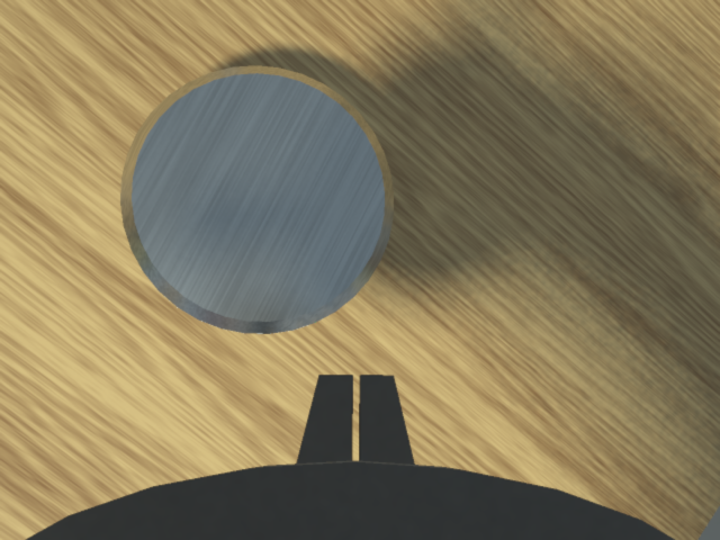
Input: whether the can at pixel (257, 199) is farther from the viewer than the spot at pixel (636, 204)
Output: Nope
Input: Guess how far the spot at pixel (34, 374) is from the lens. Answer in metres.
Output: 0.200 m
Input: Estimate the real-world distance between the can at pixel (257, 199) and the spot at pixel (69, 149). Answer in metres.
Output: 0.076 m
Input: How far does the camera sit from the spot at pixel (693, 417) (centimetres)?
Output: 24.5 cm
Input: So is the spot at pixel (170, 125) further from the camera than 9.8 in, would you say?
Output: Nope
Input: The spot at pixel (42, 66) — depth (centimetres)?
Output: 20.5 cm
